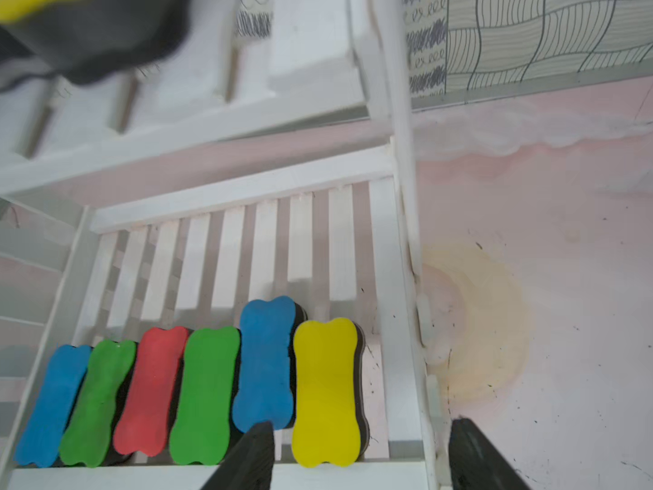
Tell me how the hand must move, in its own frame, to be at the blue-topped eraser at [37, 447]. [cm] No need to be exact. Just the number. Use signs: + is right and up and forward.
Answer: -21, -10, 6
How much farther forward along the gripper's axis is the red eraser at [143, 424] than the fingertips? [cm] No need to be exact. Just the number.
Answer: 6
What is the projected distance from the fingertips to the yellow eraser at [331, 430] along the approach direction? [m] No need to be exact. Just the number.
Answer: 0.04
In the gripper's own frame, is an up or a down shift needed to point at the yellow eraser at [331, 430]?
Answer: down
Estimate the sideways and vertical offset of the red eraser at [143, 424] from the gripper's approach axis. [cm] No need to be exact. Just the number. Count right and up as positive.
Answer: -13, -8
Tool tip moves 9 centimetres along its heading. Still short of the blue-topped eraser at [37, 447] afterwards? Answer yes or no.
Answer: no
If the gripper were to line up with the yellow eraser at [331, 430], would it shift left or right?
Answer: left
